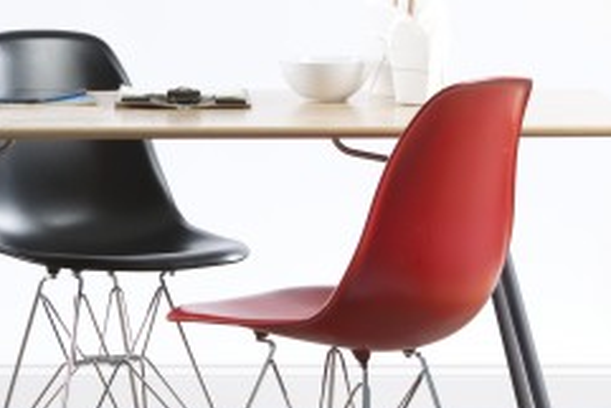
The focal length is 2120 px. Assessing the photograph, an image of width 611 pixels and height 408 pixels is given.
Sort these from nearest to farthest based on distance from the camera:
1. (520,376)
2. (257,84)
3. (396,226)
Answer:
(396,226) → (520,376) → (257,84)

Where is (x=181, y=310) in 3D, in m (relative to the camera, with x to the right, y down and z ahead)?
(-0.21, 0.18, 3.60)

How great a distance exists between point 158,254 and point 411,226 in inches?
36.3

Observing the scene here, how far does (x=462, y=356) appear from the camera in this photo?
4984 mm

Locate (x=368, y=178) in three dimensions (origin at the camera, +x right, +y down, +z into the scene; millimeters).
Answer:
(146, -59, 4938)

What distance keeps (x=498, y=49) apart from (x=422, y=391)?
2.65 feet

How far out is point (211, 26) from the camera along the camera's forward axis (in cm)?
490

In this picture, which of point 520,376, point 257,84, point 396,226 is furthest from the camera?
point 257,84

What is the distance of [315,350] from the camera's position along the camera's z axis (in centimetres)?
506

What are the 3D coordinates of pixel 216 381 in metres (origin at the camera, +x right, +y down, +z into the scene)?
(-0.21, 0.41, 4.94)

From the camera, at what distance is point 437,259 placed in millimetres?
3412

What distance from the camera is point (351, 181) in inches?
195

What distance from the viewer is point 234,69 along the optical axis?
16.1 feet

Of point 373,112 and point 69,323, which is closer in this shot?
point 373,112

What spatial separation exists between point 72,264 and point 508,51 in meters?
1.33

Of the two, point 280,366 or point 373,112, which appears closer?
point 373,112

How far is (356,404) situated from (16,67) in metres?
1.12

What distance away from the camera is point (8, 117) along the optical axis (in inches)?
145

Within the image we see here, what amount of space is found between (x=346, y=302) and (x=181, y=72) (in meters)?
1.60

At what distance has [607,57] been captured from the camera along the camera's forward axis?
4956mm

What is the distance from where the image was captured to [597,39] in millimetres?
4946

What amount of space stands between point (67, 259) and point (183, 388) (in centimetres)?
91
